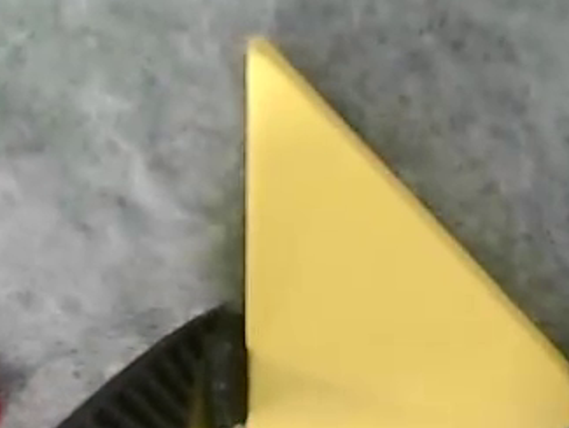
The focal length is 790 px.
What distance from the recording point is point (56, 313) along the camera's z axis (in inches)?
4.57

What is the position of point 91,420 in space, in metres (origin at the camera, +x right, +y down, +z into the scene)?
(-0.023, 0.024, 0.096)

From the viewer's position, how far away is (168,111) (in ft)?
0.34

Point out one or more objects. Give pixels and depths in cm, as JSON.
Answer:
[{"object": "yellow triangle", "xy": [359, 369], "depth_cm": 11.0}]

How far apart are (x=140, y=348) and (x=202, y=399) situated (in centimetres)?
1.7

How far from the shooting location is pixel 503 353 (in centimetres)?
10.7

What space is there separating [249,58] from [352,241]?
0.03 meters

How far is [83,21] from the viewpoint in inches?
3.89

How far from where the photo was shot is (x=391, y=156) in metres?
0.10

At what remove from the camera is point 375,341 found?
108mm

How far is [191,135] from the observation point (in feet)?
0.34

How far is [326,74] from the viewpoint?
0.10 m

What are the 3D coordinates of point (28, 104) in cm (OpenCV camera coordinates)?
(-3.3, -1.4, 10.3)

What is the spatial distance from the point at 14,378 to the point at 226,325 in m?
0.04

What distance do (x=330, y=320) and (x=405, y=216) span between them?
1.8cm
